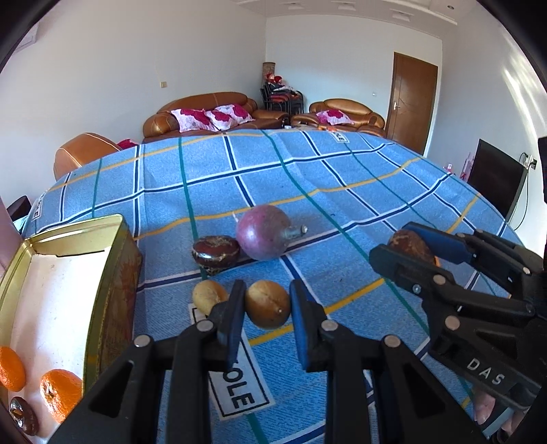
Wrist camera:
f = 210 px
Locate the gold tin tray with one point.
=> (115, 273)
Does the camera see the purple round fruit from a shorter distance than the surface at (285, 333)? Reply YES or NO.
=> NO.
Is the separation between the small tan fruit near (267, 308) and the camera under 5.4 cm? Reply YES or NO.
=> NO.
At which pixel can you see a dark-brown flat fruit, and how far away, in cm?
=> (215, 252), 17 cm
